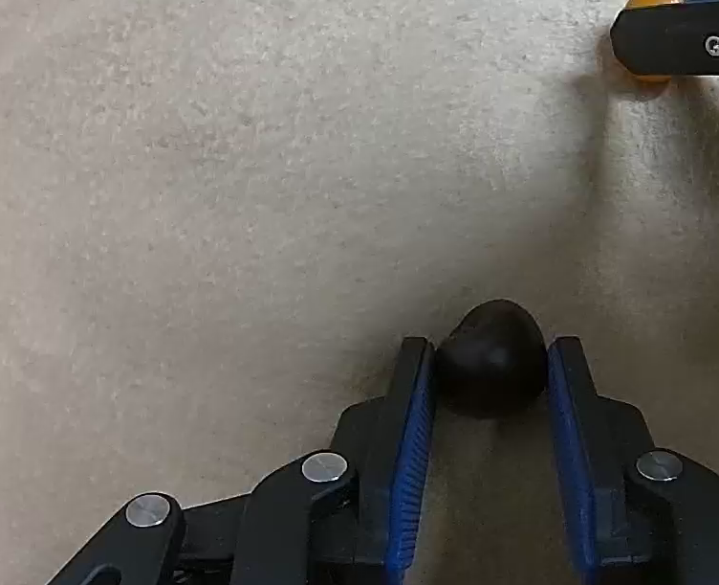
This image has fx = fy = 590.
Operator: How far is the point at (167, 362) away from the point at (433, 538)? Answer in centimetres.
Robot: The distance of the point at (167, 362) from the point at (433, 538) is about 6.5 cm.
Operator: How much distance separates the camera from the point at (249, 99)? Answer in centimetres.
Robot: The range from the camera to the point at (249, 99) is 13.4 cm.
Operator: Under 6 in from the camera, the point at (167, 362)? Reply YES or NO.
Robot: YES
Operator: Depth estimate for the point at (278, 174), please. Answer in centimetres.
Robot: The point at (278, 174) has a depth from the camera of 13.1 cm.
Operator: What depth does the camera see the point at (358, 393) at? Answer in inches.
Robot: The point at (358, 393) sits 4.8 in from the camera.
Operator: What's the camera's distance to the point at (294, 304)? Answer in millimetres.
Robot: The camera sees the point at (294, 304) at a depth of 125 mm.
